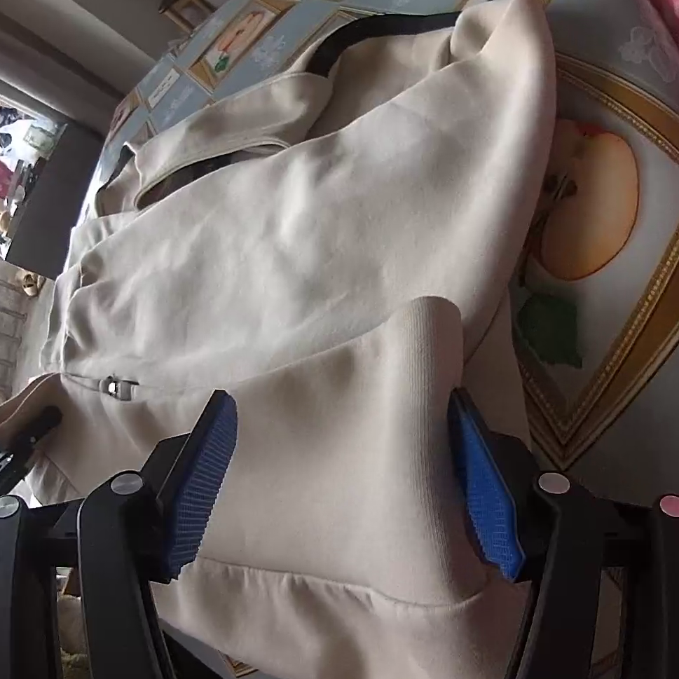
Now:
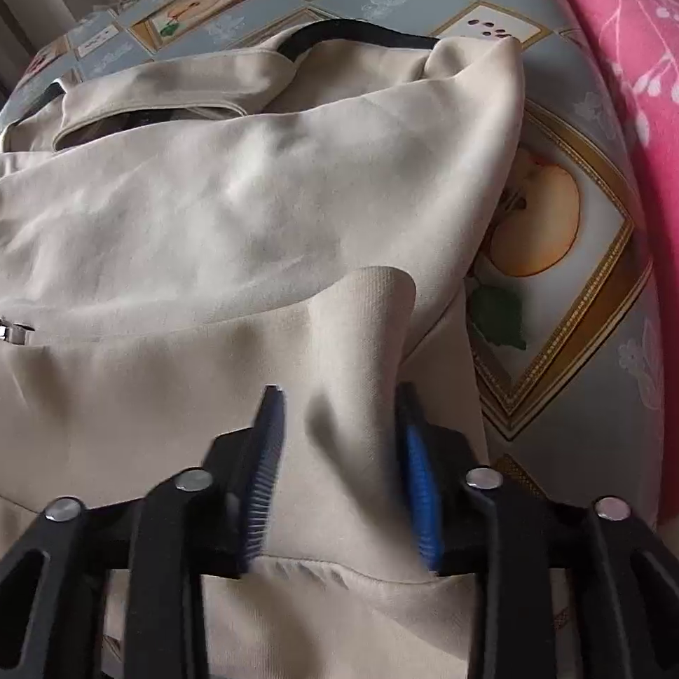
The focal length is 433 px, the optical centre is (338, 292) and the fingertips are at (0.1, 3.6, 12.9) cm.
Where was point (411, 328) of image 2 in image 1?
[458, 359]
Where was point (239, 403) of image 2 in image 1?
[297, 445]
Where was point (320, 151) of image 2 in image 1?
[355, 173]
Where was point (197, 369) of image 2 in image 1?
[256, 416]
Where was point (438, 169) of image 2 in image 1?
[471, 169]
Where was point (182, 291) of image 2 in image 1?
[250, 338]
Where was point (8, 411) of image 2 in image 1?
[126, 458]
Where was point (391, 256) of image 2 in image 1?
[430, 281]
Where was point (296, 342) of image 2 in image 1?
[338, 386]
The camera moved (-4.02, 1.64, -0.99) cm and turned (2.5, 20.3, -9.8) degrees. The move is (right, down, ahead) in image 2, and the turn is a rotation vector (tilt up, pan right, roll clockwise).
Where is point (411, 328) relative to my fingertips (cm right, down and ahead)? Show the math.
Same point in image 1: (458, 359)
Lens distortion: small
Without the rotation = (458, 359) rotated by (-2.5, -20.3, 9.8) degrees = (288, 382)
Disparity in x = 288 - 411 = -123 px
Pixels from centre = 288 - 338 = -50 px
Depth = (focal length · move right - pixels from centre · move ahead) / disparity = (433 · (-4.02) - (-50) · (-0.99)) / (-123) = (-1740.66 - 49.5) / (-123) = -1790.16 / (-123) = 14.6 cm
Right of the camera = (x - centre x) · depth / focal length = (411 - 338) · 14.6 / 433 = 2.5 cm
Down from the camera = (y - centre y) · depth / focal length = (328 - 292) · 14.6 / 433 = 1.2 cm
From the fingertips = (right, down, depth) - fingertips = (2.5, 1.2, 14.6) - (0.1, 3.6, 12.9) = (2.4, -2.4, 1.7) cm
Is that point where the fingertips would close? no
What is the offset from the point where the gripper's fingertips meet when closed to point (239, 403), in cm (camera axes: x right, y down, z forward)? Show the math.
Same point in image 1: (297, 445)
Lens distortion: small
Without the rotation = (297, 445) rotated by (-2.5, -20.3, 9.8) degrees = (95, 461)
Disparity in x = 95 - 239 = -144 px
Pixels from centre = 95 - 338 = -243 px
Depth = (focal length · move right - pixels from centre · move ahead) / disparity = (433 · (-4.02) - (-243) · (-0.99)) / (-144) = (-1740.66 - 240.57) / (-144) = -1981.23 / (-144) = 13.8 cm
Right of the camera ≈ -3.3 cm
Down from the camera ≈ 3.7 cm
From the fingertips = (right, down, depth) - fingertips = (-3.3, 3.7, 13.8) - (0.1, 3.6, 12.9) = (-3.4, 0.1, 0.9) cm
Is that point where the fingertips would close? maybe
